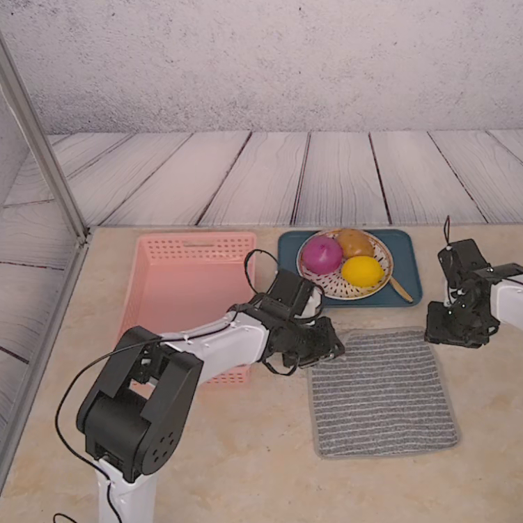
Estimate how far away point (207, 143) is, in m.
1.10
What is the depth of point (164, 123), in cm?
106.8
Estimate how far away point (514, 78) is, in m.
0.99
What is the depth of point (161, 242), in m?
1.12
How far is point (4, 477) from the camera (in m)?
0.87
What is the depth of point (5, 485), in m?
0.87
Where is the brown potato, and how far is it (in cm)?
(355, 242), 113.8 cm
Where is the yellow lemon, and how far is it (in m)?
(359, 271), 1.100 m
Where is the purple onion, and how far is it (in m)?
(322, 255), 1.095 m
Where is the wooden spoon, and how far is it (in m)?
(395, 284), 1.125 m
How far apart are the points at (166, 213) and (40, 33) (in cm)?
45.4
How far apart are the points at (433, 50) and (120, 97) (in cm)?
59.9
